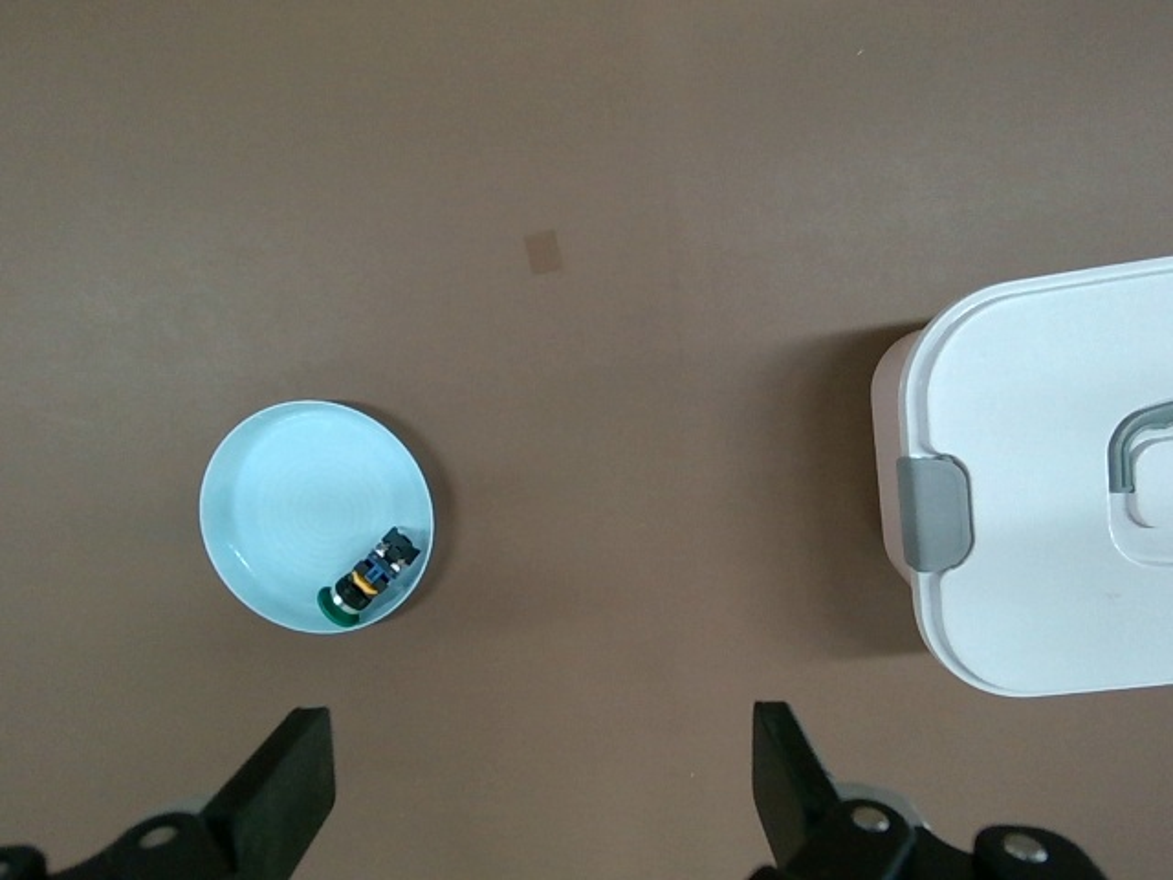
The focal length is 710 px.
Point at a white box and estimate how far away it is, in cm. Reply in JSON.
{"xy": [1043, 534], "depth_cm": 38.5}
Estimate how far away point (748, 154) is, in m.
0.513
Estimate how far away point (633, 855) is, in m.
0.590
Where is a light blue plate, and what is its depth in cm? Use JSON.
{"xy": [292, 514], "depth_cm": 56.5}
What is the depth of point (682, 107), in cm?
51.2
